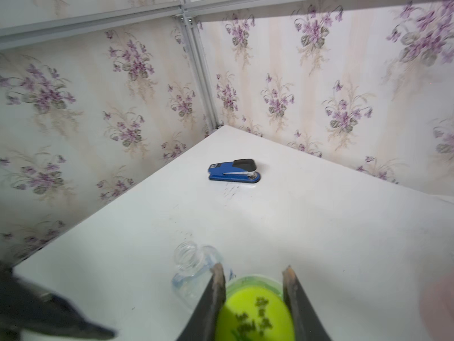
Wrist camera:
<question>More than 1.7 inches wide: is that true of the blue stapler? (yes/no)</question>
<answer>yes</answer>
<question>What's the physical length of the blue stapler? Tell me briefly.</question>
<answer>Around 5.6 inches long.</answer>
